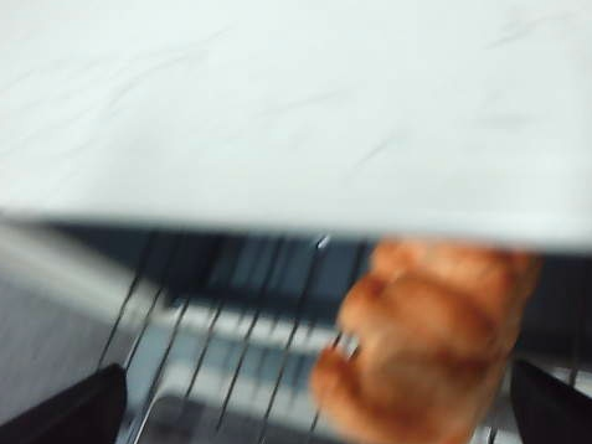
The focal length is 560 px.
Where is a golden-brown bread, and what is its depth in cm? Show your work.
Location: (433, 315)
Opposite edges: (339, 312), (502, 371)
Span in pixels = sqrt((502 - 339)**2 + (371 - 312)**2) = 173 px
Actual span ~ 5.8 cm
Depth = focal length * actual span / span in pixels = 560 * 5.8 / 173 = 18.8 cm
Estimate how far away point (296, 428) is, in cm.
31.2
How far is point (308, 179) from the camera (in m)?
0.109
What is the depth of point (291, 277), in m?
0.328
